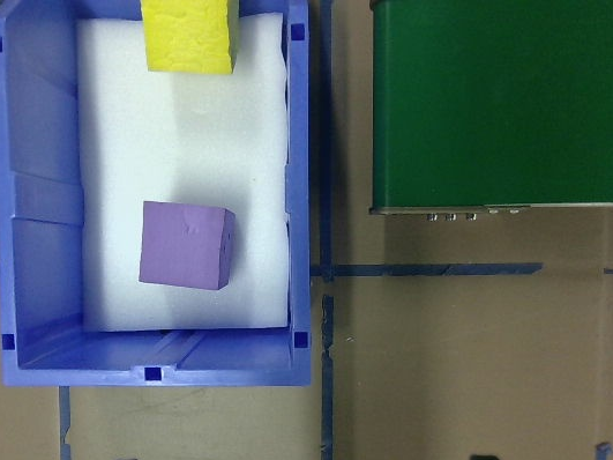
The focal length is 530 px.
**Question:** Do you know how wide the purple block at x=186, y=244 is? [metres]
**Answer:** Best guess: 0.069 m.

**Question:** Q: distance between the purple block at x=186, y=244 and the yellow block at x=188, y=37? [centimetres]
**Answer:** Estimated: 14.4 cm.

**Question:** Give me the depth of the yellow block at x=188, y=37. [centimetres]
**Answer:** The depth is 37.3 cm.

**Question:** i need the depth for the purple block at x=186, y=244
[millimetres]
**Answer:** Roughly 391 mm.

